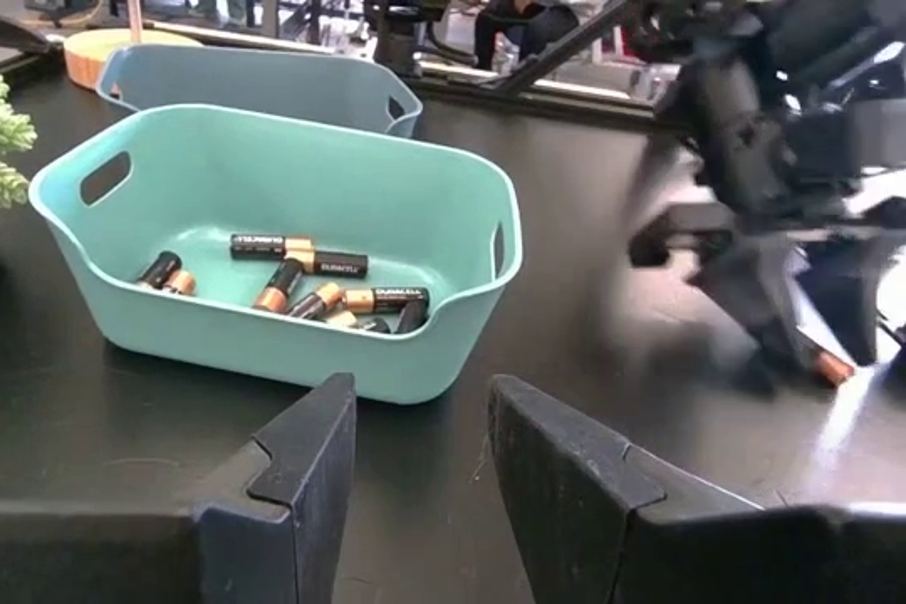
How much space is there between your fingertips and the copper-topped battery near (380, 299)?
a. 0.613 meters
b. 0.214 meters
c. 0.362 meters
b.

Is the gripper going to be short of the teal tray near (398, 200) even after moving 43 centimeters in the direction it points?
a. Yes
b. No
b.

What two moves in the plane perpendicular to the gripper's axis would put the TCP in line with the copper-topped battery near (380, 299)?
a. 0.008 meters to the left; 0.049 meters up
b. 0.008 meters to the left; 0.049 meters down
b.

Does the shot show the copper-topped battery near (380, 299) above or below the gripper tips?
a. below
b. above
b.

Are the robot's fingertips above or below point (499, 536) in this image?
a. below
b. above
b.

